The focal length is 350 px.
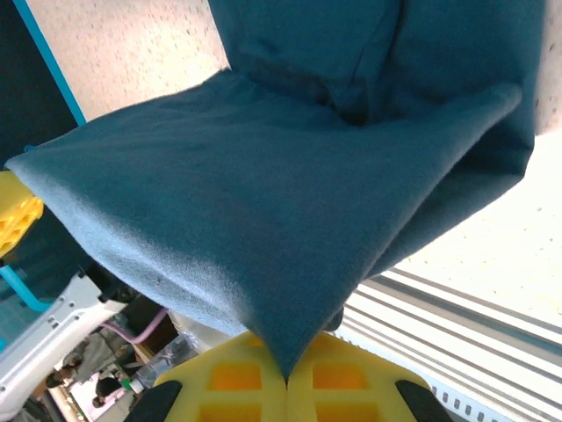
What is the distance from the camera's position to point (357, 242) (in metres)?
0.098

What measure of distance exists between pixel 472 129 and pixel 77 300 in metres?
0.480

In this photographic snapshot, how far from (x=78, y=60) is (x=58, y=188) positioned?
0.462m

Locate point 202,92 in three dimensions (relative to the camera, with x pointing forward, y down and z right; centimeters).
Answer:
(24.5, -8.7, -5.7)

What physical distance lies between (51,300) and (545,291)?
0.829 m

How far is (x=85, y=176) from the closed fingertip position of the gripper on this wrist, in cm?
10.3

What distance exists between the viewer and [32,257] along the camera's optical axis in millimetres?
672

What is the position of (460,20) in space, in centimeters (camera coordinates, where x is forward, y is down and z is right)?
(15.8, -9.0, 8.3)

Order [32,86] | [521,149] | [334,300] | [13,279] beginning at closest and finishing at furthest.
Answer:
[334,300], [521,149], [32,86], [13,279]

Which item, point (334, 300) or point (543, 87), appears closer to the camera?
point (334, 300)

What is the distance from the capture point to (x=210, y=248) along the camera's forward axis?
9.8 cm

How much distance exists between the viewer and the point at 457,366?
1.000 feet

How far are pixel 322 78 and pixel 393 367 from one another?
19.0 cm

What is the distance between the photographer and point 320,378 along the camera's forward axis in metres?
0.070

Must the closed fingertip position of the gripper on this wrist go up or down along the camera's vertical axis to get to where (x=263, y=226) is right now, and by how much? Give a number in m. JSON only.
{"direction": "up", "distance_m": 0.031}

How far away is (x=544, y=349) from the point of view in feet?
0.782

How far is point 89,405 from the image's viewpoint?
336.2 centimetres

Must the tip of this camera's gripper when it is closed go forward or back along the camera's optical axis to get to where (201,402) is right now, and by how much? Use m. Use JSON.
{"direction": "back", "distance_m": 0.036}

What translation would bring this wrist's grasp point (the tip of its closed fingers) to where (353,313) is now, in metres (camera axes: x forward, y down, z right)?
(0.280, 0.073, 0.076)

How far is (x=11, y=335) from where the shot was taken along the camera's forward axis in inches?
26.47

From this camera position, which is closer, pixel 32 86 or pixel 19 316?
pixel 32 86

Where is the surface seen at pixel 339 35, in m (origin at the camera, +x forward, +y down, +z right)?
(0.200, -0.105, 0.033)

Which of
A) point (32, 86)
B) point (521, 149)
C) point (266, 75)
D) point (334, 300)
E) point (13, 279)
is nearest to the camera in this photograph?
point (334, 300)

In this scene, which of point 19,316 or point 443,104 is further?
point 19,316

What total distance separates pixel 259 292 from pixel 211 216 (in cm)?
3.5

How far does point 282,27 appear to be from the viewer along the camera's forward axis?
0.741ft

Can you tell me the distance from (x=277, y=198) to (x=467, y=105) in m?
0.110
